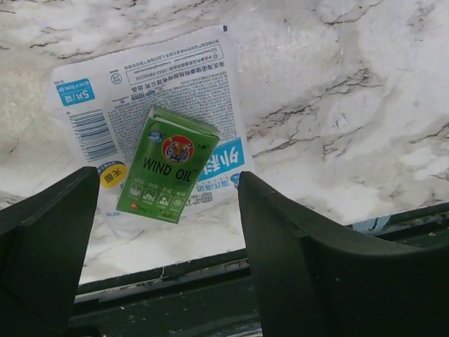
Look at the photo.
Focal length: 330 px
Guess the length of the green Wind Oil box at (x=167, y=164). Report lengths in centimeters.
roughly 5.7 cm
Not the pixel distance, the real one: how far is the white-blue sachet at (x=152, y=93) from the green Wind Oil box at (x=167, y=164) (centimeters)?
roughly 3.5 cm
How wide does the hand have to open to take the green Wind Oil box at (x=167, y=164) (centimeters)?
roughly 3.4 cm
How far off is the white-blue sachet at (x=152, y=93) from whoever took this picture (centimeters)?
roughly 16.2 cm
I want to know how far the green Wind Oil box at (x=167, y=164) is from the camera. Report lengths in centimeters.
roughly 16.2 cm
